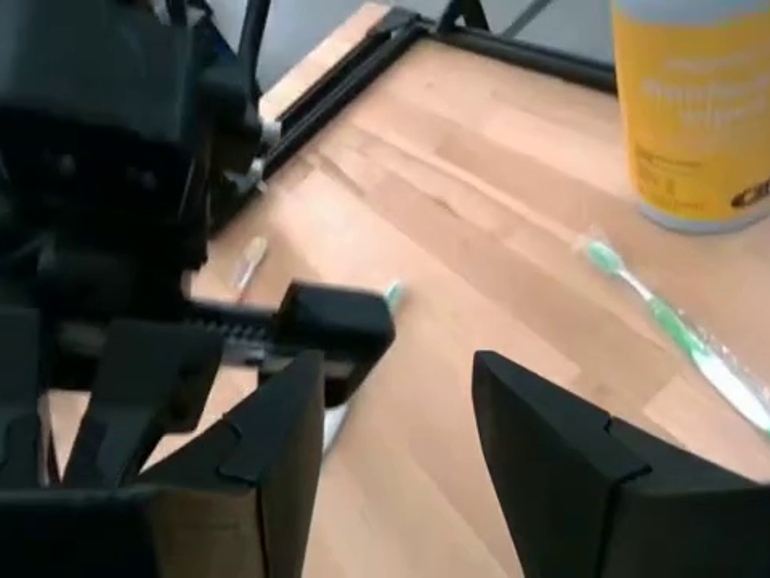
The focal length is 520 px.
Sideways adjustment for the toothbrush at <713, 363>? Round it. Right 23 cm
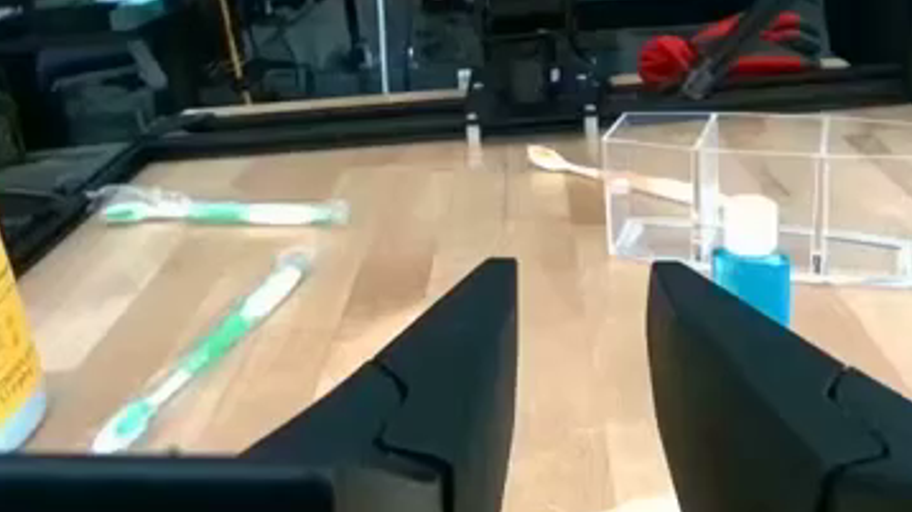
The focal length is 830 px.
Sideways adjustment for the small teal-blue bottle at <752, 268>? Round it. Right 10 cm
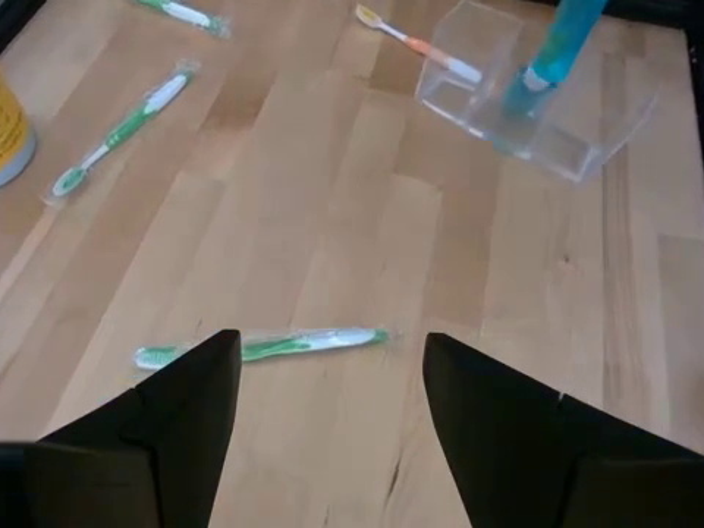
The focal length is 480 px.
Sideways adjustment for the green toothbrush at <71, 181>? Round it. Left 20 cm
